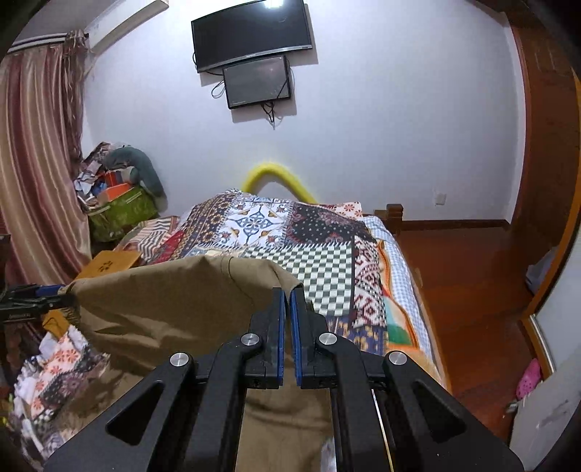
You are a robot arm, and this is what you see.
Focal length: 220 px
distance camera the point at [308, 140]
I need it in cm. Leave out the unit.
130.6
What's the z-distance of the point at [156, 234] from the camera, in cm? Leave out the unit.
97.6
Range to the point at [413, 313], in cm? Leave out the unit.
43.5
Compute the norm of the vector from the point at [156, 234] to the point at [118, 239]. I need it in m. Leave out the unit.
0.747
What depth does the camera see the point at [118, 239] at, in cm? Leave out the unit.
137.1
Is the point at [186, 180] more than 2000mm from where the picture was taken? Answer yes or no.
No
